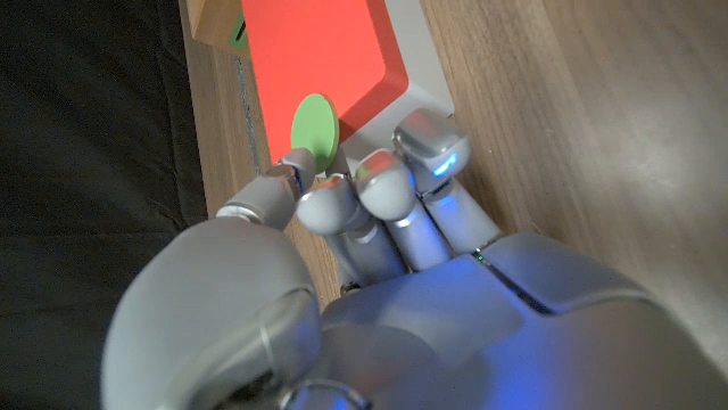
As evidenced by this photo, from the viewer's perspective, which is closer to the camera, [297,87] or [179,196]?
[297,87]

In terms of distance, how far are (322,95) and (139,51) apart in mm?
685

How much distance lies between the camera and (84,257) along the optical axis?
1.441 ft

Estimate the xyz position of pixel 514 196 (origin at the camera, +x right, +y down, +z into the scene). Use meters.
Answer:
(0.102, -0.009, 0.165)

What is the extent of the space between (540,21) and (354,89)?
0.397 feet

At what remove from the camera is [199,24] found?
292 mm

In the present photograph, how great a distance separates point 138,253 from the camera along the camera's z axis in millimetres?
490

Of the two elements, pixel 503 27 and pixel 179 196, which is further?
pixel 179 196

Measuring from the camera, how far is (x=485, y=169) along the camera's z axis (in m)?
0.177

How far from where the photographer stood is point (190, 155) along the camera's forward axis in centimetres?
59.6

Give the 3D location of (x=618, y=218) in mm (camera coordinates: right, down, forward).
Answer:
(137, 3, 134)

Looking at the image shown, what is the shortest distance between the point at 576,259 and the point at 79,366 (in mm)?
647

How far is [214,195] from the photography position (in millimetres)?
544

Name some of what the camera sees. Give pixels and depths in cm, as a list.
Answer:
- red box [324,63]: 16.4 cm
- small wooden box [216,21]: 29.7 cm
- green coin [315,129]: 16.6 cm

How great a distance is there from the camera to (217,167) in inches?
20.68

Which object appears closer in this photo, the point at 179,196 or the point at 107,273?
the point at 107,273

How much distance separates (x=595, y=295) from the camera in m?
0.056

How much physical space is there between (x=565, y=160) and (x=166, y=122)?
2.379 feet
